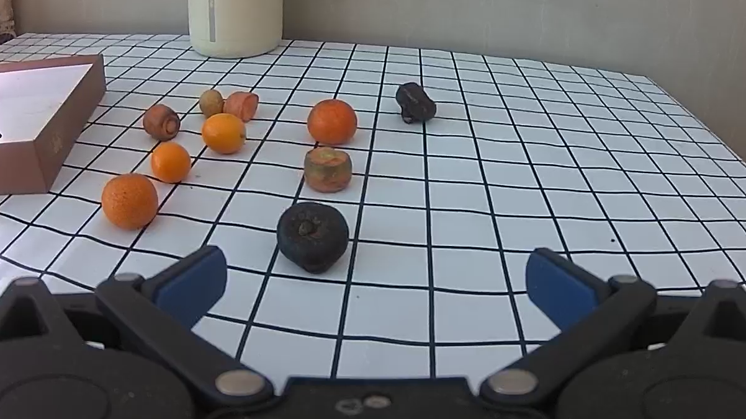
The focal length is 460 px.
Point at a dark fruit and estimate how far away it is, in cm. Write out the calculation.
Location: (312, 233)
Edges: (282, 214), (342, 254)
Apparent size = sqrt((342 - 282)**2 + (254 - 214)**2) = 72 px
True size ~ 4.3 cm
Depth = focal length * true size / apparent size = 460 * 4.3 / 72 = 27.5 cm
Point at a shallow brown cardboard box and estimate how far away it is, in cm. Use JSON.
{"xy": [25, 166], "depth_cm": 27.7}
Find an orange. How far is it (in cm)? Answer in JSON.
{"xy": [129, 200], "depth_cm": 26.3}
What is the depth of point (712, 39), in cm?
64.1
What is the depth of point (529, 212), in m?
0.327
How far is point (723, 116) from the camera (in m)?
0.699
